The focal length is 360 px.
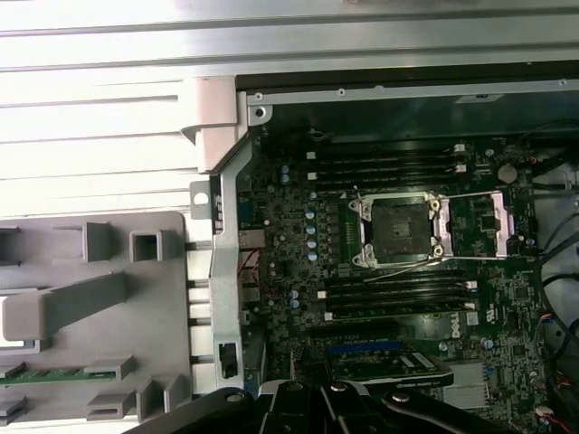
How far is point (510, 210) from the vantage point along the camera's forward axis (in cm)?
36.8

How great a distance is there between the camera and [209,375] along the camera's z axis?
0.374 meters

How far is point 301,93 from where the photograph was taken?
0.702ft

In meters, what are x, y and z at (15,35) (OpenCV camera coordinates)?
(-0.292, -0.199, 0.382)

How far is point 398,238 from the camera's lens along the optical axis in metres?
0.361

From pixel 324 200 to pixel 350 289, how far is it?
9.3 centimetres

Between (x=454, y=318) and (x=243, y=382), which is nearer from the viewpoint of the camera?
(x=243, y=382)

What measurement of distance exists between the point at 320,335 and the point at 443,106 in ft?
0.771

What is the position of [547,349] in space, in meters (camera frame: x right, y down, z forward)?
(0.272, 0.135, 0.371)

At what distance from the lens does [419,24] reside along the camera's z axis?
0.391 metres

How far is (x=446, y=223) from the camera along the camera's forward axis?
1.166 feet

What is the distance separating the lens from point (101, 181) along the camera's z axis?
0.378 metres

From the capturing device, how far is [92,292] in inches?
12.06

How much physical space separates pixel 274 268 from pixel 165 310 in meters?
0.123

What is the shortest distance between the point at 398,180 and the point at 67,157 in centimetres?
34.8

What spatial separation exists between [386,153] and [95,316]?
343 mm

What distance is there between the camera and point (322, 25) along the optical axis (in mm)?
389

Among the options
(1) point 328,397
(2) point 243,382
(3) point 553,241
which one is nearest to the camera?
(1) point 328,397

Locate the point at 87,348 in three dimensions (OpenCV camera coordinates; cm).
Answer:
(-20.7, 13.2, 36.7)

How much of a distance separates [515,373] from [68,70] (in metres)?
0.567

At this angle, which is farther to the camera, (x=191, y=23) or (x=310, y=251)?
(x=191, y=23)

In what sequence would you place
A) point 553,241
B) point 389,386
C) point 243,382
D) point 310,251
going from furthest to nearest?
point 553,241, point 310,251, point 389,386, point 243,382

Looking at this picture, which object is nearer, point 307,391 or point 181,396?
point 307,391
